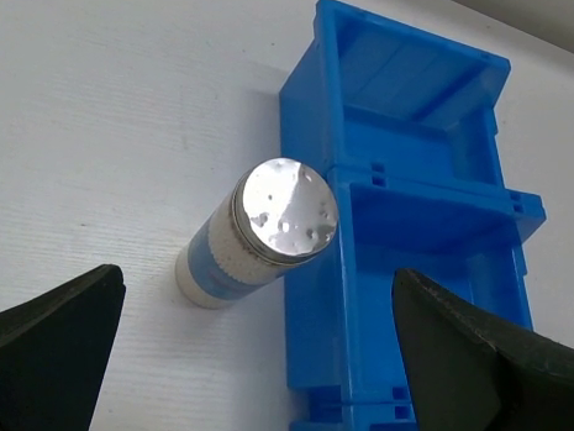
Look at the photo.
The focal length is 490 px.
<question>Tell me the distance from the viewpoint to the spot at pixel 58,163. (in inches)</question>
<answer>approx. 14.4 inches</answer>
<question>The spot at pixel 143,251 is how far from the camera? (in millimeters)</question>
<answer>approx. 371 millimeters</answer>
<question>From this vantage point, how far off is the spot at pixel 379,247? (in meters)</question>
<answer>approx. 0.461 meters</answer>
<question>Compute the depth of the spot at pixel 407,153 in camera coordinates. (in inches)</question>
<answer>approx. 20.6 inches</answer>
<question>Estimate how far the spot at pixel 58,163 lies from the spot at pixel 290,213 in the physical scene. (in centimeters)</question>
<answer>approx. 21.1 centimeters</answer>
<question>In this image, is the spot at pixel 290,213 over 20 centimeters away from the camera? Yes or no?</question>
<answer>yes</answer>
